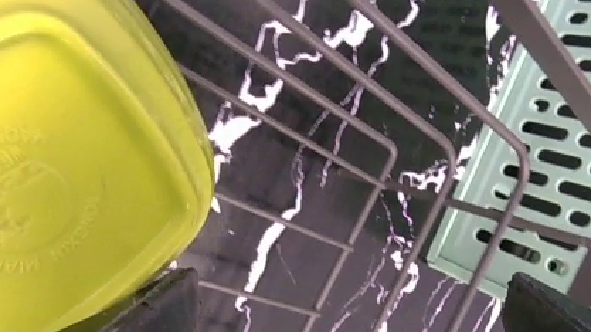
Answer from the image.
### Give the horizontal offset in the image from the fingertips to the yellow-green round plastic bowl @ <54, 162>. Use cm.
left 6.6 cm

### How far must you still advance to be level with the yellow-green round plastic bowl @ <54, 162> in cm?
0.8 cm

